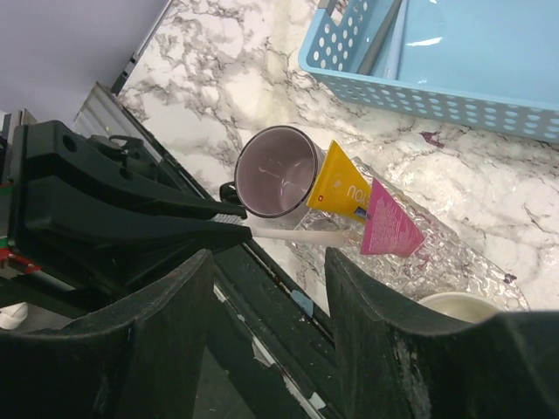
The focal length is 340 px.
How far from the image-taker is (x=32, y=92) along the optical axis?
0.612m

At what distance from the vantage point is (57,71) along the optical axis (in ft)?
2.021

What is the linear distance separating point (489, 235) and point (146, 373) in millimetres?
313

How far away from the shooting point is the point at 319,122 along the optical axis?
40.8cm

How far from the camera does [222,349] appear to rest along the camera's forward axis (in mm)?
416

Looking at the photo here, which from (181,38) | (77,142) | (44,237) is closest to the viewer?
(44,237)

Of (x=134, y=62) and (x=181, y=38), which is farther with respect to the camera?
(x=134, y=62)

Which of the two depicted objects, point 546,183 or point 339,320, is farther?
point 546,183

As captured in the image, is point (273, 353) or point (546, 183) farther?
point (273, 353)

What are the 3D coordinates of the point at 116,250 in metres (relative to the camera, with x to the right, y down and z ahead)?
(-0.086, 0.020, 0.177)

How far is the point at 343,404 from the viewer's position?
0.337 meters

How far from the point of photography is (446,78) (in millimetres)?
342

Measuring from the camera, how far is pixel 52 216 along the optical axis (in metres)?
0.126

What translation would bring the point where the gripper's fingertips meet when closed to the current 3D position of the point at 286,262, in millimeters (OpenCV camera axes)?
(11, 39, 247)

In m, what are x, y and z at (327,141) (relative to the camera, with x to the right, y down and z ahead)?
(0.052, -0.082, 0.399)

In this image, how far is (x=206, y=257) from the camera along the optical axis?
0.433ft

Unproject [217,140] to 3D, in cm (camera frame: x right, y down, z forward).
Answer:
(-9.2, -10.1, 48.5)

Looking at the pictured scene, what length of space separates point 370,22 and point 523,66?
16.9 cm

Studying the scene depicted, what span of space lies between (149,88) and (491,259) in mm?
564

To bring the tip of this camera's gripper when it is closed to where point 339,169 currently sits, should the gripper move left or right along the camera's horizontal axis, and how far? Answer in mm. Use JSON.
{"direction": "right", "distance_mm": 44}

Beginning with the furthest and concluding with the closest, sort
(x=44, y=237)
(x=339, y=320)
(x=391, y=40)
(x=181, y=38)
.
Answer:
(x=181, y=38), (x=391, y=40), (x=44, y=237), (x=339, y=320)

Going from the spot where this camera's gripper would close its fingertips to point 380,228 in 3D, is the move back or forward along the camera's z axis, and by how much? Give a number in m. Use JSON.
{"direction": "forward", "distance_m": 0.058}

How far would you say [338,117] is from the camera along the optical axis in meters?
0.397

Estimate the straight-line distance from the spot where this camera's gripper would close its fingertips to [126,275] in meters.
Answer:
0.089

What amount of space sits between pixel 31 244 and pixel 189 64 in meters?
0.488

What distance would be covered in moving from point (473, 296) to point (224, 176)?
33.8 centimetres

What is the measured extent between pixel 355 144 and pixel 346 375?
1.030ft
